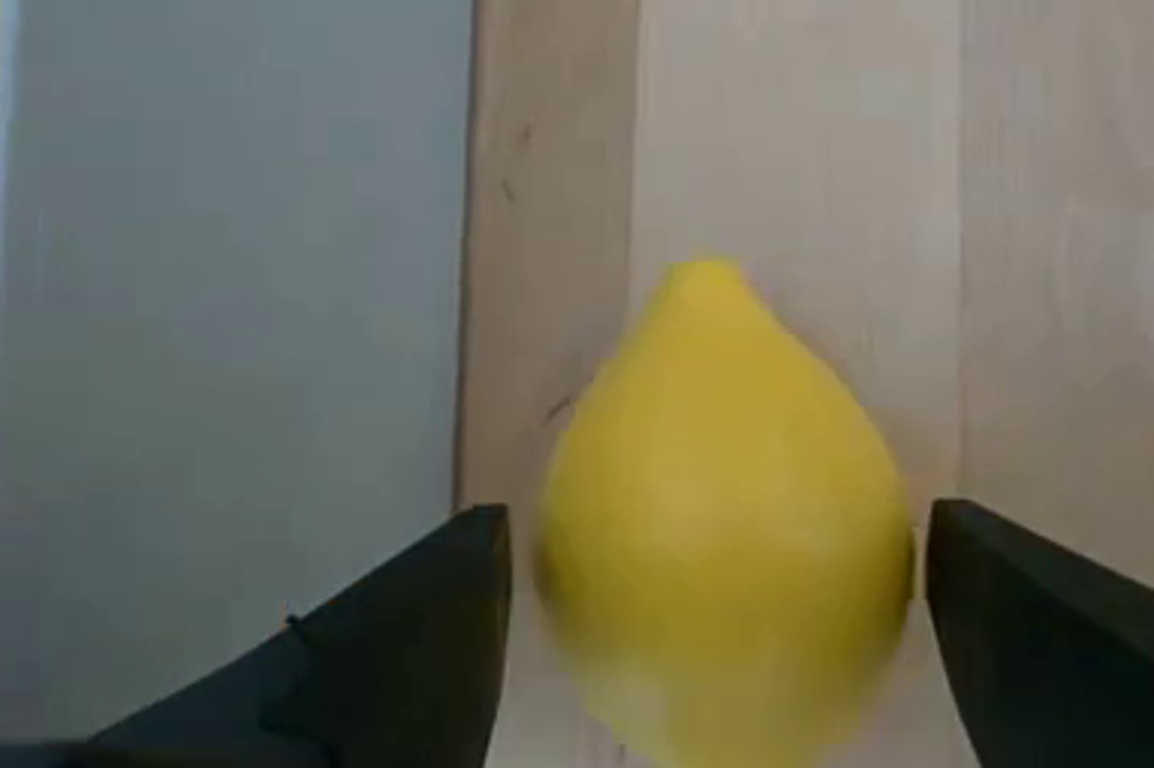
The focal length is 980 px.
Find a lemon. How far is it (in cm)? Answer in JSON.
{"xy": [724, 537], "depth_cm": 9.6}
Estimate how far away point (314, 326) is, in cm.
11.5
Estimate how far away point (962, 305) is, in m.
0.12
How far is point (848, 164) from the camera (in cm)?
13.2
